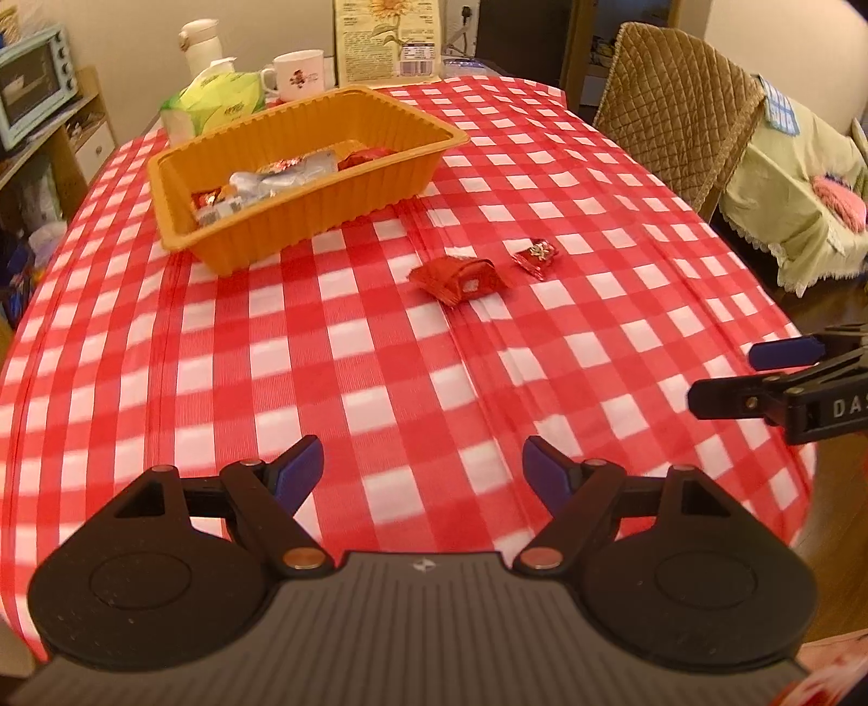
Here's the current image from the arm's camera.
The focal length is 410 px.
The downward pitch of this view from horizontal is 54 deg.
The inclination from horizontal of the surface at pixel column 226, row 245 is 74 deg.
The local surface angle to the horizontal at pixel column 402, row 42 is 69 deg.
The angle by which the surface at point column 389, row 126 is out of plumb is 14 deg.
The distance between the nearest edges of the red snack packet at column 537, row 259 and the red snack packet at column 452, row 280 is 3.3 centimeters.
